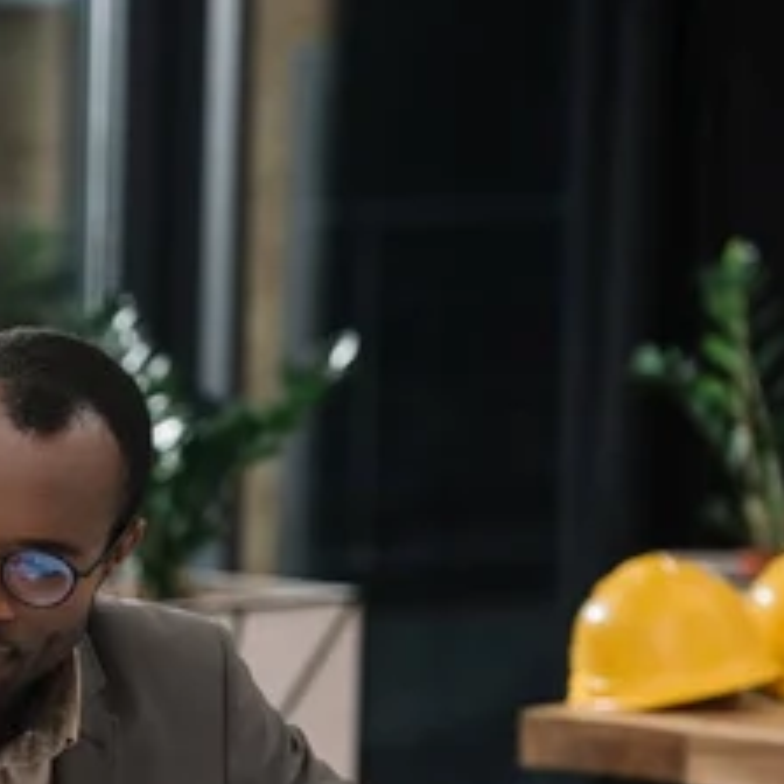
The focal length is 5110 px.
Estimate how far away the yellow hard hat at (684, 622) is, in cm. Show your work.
Edge pixels: (569, 664), (777, 664)
True span ≈ 29.4 cm
Span in the image = 777 - 569 = 208 px
Distance = focal length × true span / span in the image = 5110 × 29.4 / 208 = 722.3 cm
